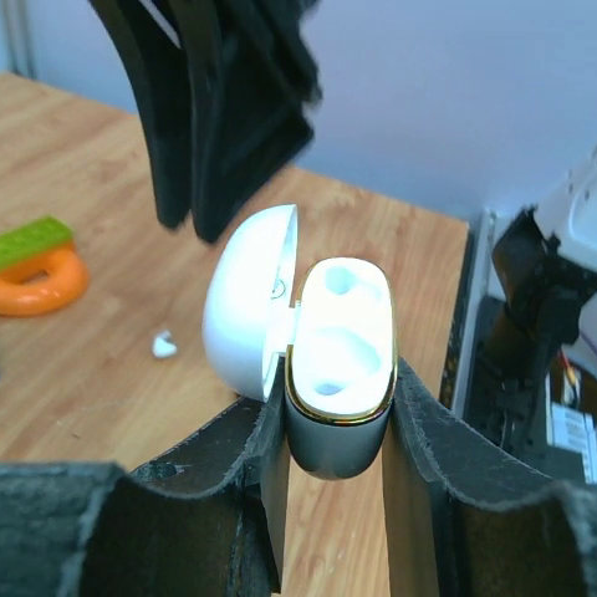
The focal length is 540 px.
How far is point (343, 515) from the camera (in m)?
0.366
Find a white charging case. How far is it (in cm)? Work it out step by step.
Pixel: (326, 330)
Endpoints: (228, 242), (386, 418)
Span in the image = sqrt((386 - 228)^2 + (418 - 242)^2) = 237 px
True span ≈ 4.7 cm
Distance = focal length * true span / span in the image = 540 * 4.7 / 237 = 10.7 cm
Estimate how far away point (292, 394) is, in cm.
10.3
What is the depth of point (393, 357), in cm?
11.3
